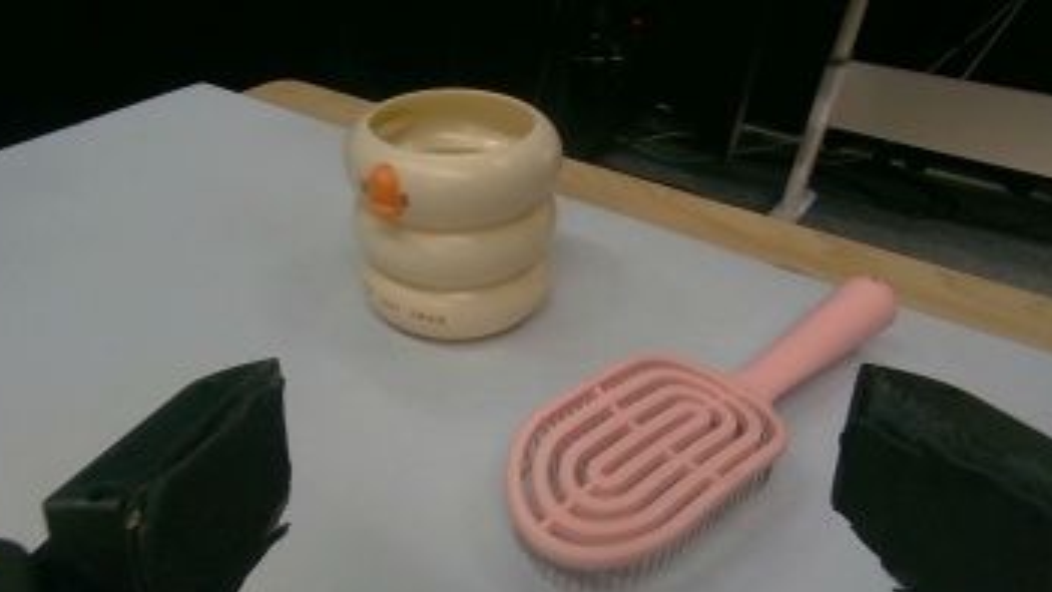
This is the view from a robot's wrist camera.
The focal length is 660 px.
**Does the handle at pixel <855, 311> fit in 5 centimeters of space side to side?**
yes

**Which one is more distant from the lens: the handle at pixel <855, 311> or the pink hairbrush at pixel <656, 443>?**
the handle

